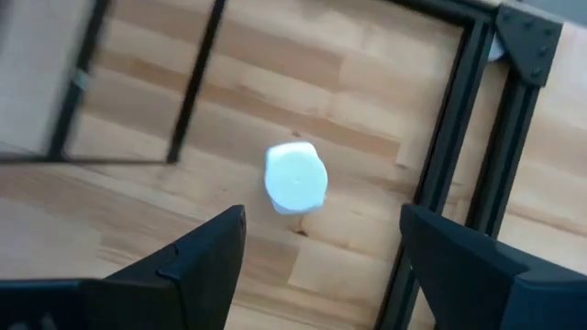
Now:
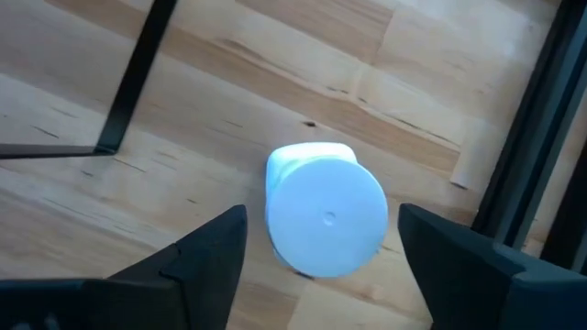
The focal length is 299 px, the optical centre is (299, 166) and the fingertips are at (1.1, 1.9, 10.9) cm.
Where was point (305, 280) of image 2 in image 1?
[302, 237]
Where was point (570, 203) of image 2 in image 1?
[485, 171]
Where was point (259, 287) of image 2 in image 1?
[268, 243]
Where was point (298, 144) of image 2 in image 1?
[280, 145]
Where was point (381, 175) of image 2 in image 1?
[345, 163]
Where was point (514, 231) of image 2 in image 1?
[438, 192]
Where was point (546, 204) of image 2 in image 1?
[467, 174]
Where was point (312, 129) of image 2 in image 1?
[298, 138]
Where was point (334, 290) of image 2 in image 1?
[323, 243]
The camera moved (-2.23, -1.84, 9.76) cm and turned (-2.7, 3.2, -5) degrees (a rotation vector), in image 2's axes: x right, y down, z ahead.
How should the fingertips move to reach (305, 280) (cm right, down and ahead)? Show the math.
In image 1: (302, 237)
Lens distortion: small
Without the rotation = (302, 237) rotated by (2.7, -3.2, 5) degrees = (280, 222)
Shift in y = 222 - 280 = -58 px
Pixels from centre = 222 - 166 = 56 px
Depth = (focal length * move down - pixels from centre * move ahead) / shift = (299 * (-1.84) - 56 * 9.76) / (-58) = (-550.16 - 546.56) / (-58) = -1096.72 / (-58) = 18.9 cm
Right of the camera = (x - centre x) * depth / focal length = (305 - 299) * 18.9 / 299 = 0.4 cm
Down from the camera = (y - centre y) * depth / focal length = (280 - 166) * 18.9 / 299 = 7.2 cm
Offset = (right, down, depth) - fingertips = (0.4, 7.2, 18.9) - (1.1, 1.9, 10.9) = (-0.7, 5.3, 8.0) cm
Would the fingertips close on that exact spot? no
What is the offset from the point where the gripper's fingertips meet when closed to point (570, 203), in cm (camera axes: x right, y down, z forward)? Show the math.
In image 1: (485, 171)
Lens distortion: small
Without the rotation = (485, 171) rotated by (2.7, -3.2, 5) degrees = (462, 172)
Shift in x = 462 - 570 = -108 px
Pixels from centre = 462 - 299 = 163 px
Depth = (focal length * move right - pixels from centre * move ahead) / shift = (299 * (-2.23) - 163 * 9.76) / (-108) = (-666.77 - 1590.88) / (-108) = -2257.65 / (-108) = 20.9 cm
Right of the camera ≈ 19.2 cm
Down from the camera ≈ 2.6 cm
Offset = (right, down, depth) - fingertips = (19.2, 2.6, 20.9) - (1.1, 1.9, 10.9) = (18.1, 0.7, 10.0) cm
Would the fingertips close on that exact spot? no
